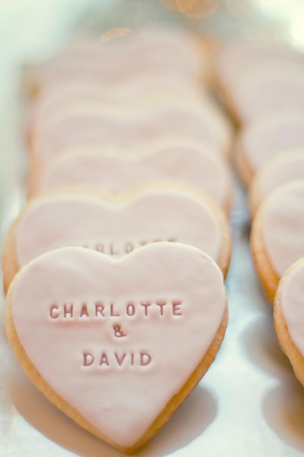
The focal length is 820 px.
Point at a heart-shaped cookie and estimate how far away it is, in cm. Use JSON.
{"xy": [117, 333], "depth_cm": 25.9}
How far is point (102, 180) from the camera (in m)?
0.32
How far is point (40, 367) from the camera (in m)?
0.26
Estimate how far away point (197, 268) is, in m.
0.27
